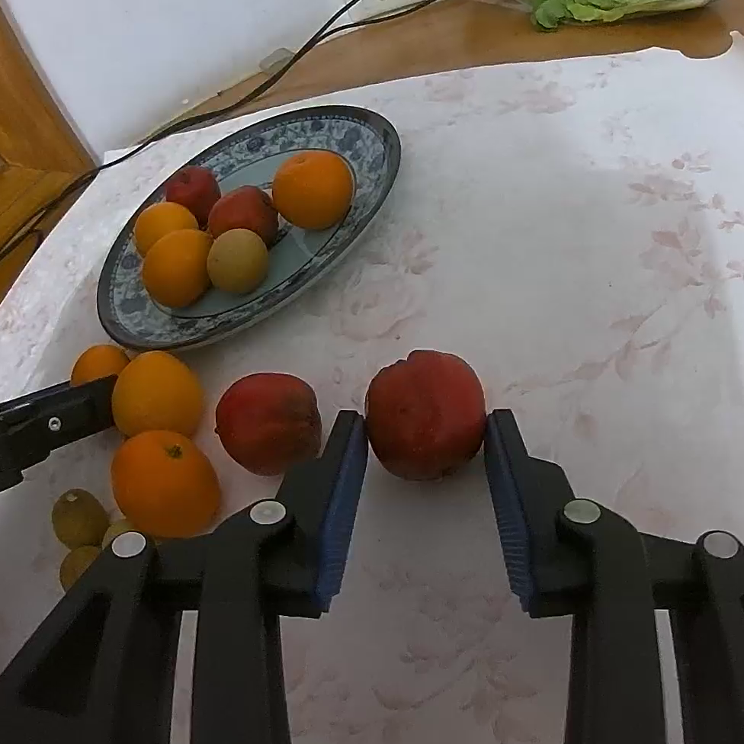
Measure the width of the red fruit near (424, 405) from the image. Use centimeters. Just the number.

2.9

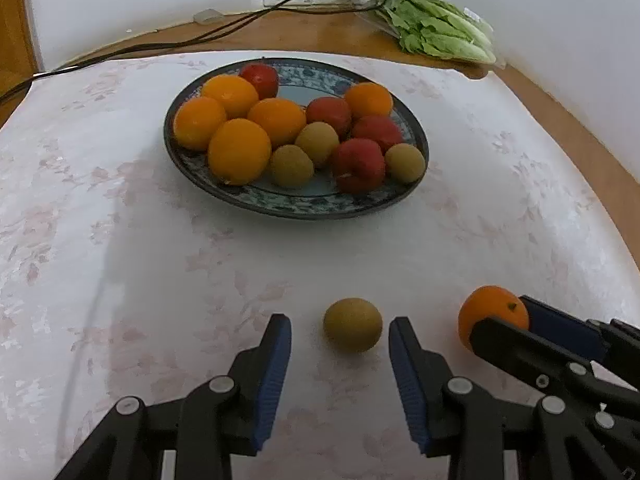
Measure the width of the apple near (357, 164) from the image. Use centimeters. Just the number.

2.8

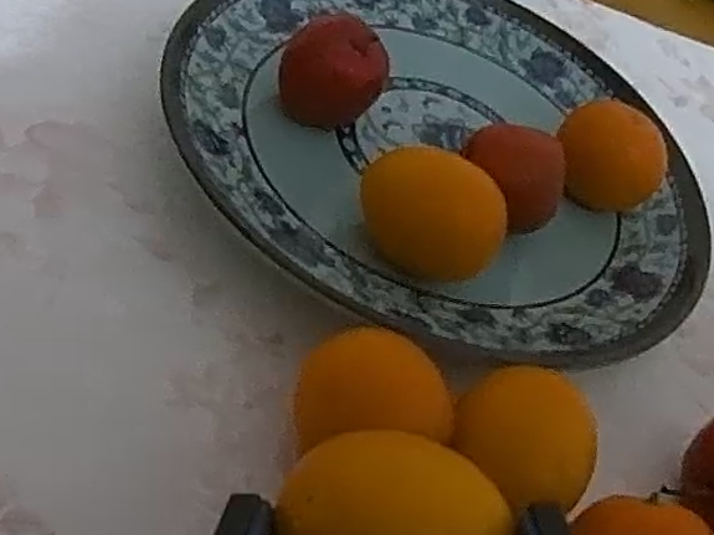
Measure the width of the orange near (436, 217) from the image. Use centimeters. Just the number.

3.8

